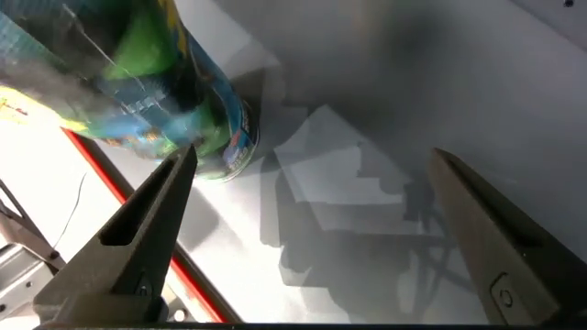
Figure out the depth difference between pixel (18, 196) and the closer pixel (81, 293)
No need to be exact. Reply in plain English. Pixel (18, 196) is farther by 28 cm.
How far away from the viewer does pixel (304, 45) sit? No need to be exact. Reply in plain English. That's 23 cm.
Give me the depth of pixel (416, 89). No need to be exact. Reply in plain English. 21 cm.
